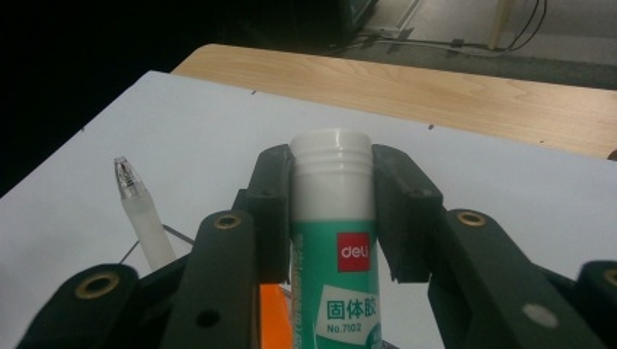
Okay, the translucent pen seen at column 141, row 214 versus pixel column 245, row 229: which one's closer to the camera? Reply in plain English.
The closer one is pixel column 245, row 229.

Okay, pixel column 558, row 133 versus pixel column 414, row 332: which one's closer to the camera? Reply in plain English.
The closer one is pixel column 414, row 332.

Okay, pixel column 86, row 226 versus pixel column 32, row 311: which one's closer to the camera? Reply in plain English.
The closer one is pixel column 32, row 311.

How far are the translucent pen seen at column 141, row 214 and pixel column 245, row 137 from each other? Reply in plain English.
Looks like 19.9 centimetres.

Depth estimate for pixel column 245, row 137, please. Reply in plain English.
32.4 centimetres or so.

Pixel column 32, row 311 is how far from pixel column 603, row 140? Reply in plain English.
Straight line: 47.9 centimetres.

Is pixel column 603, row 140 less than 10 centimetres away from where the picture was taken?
no

